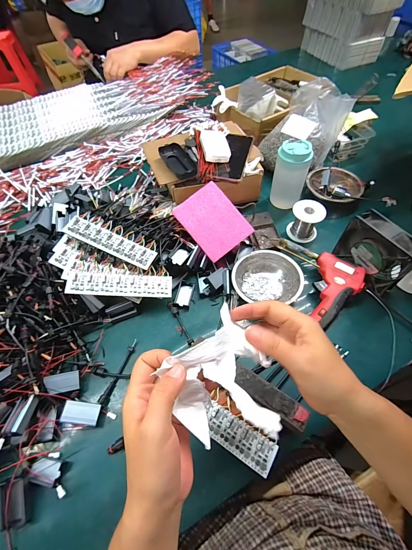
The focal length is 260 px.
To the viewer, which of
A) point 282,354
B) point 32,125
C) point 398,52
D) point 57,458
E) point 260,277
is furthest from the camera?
point 398,52

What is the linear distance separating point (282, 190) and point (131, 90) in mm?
657

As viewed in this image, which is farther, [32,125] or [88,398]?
[32,125]

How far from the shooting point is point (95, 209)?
1.701 feet

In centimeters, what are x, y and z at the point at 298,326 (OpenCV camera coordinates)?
(9.3, 5.2, 26.2)

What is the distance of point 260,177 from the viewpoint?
60.5cm

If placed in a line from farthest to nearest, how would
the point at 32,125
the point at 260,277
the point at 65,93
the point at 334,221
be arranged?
the point at 65,93
the point at 32,125
the point at 334,221
the point at 260,277

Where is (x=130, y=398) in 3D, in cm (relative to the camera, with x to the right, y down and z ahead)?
(-6.8, 11.0, 23.3)

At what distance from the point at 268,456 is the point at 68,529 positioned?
271 millimetres

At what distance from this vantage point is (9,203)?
65.5 cm

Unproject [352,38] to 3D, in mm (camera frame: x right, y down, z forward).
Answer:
(584, -941, 1031)

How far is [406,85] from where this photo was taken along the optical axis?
1.643ft

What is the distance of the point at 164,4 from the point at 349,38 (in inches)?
28.81

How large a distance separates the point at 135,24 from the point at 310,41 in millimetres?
802

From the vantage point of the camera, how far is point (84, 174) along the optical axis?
71.1 centimetres

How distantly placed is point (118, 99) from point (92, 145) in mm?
218

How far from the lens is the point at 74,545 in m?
0.325

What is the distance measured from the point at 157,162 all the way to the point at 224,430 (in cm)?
55.2

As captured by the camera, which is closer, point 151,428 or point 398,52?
point 151,428

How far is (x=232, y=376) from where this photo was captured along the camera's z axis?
24.0 centimetres

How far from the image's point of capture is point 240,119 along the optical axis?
783 mm

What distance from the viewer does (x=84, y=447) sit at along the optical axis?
382 mm

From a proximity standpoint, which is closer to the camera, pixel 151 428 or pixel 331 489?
pixel 151 428
